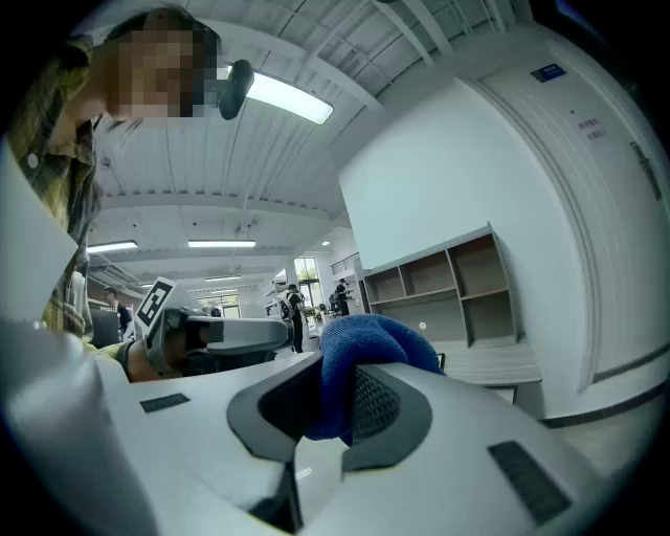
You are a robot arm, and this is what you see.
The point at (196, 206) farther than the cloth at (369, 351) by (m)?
About 1.632m.
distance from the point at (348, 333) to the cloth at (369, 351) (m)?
About 0.016m.
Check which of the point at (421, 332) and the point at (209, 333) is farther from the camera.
The point at (421, 332).
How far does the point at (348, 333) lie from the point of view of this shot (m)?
About 0.093m.
